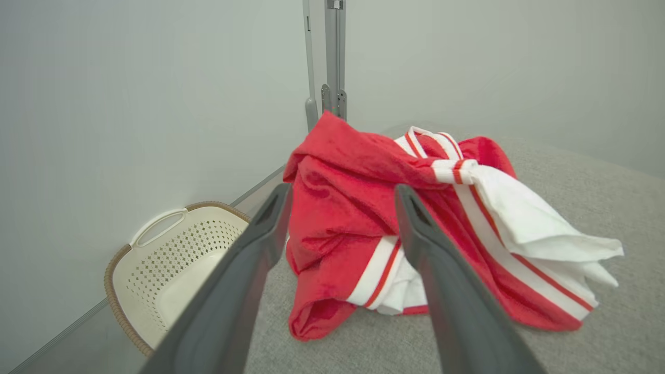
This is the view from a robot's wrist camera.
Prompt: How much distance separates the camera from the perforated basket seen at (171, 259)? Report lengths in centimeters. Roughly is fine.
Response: Roughly 57 centimeters.

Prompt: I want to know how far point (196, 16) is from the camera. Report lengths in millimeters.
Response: The camera is 446 millimeters from point (196, 16).

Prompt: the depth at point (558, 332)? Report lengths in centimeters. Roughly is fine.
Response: 16 centimeters.

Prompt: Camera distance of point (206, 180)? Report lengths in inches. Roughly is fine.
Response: About 23 inches from the camera.

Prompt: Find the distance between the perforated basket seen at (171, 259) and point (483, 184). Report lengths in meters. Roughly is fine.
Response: Around 0.65 meters.

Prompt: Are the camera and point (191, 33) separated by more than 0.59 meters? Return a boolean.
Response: False

